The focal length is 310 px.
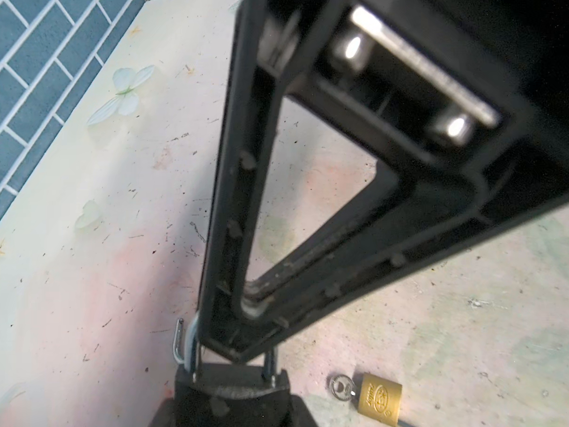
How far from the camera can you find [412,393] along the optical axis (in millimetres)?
188

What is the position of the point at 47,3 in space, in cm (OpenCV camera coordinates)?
(-33.8, -27.9, 40.6)

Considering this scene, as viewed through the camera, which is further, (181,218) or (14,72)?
(14,72)

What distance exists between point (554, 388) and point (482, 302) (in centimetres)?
4.6

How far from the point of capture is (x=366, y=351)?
0.202 m

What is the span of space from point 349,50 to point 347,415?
191 mm

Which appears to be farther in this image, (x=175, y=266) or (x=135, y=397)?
(x=175, y=266)

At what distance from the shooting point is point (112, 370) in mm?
227

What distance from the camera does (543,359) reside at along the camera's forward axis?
18.7cm

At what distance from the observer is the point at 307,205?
0.262 meters

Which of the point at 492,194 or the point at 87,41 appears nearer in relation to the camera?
the point at 492,194

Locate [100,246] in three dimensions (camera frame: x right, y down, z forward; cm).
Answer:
(-18.7, 3.2, 29.2)

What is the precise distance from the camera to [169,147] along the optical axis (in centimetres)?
33.7

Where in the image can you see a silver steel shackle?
[179, 346]

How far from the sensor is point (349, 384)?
0.190 metres

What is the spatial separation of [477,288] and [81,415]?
28.8cm

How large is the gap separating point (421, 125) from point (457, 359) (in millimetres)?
173

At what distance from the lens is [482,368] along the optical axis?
7.44 inches
